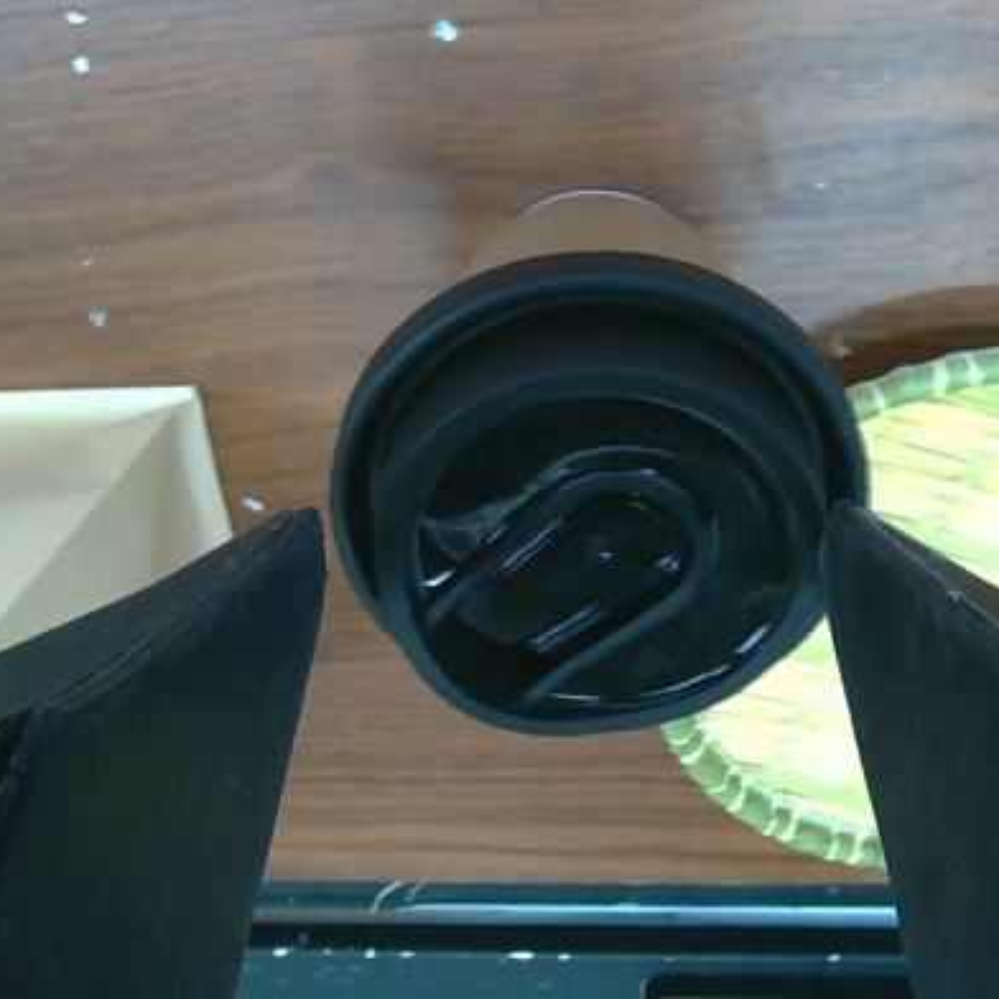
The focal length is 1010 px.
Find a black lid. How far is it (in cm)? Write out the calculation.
Position in the image: (600, 452)
Edges: (399, 640), (799, 329)
Apparent span = sqrt((799 - 399)^2 + (640 - 329)^2) = 507 px
Actual span: about 6.9 cm
Distance = focal length * actual span / apparent span = 1010 * 6.9 / 507 = 13.7 cm
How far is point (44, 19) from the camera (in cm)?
22.2
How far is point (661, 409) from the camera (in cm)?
12.7
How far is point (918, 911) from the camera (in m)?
0.107
